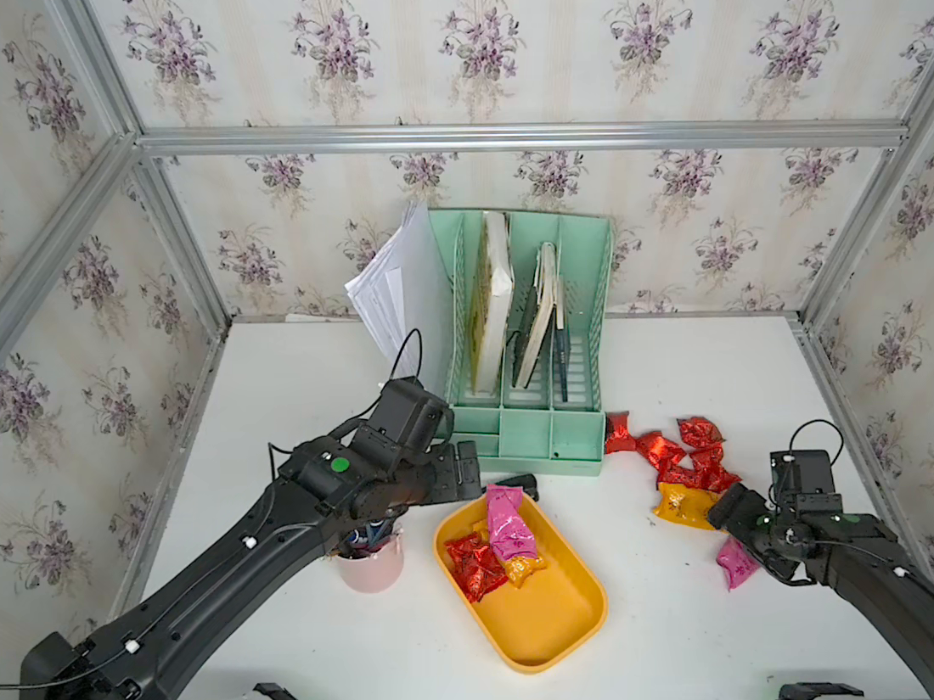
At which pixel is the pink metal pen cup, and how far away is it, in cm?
(371, 569), 88.3 cm
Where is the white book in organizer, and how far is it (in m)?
(495, 277), 0.909 m
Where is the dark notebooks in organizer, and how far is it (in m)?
(542, 314), 0.978 m
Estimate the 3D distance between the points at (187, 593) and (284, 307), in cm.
89.2
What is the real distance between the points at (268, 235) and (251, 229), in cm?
3.0
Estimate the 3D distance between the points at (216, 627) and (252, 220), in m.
0.838
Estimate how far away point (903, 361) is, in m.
1.028
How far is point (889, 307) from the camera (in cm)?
106.9
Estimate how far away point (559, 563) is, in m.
0.894
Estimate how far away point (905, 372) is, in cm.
102.8
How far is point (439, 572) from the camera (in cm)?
84.7
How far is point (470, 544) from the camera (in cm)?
87.8
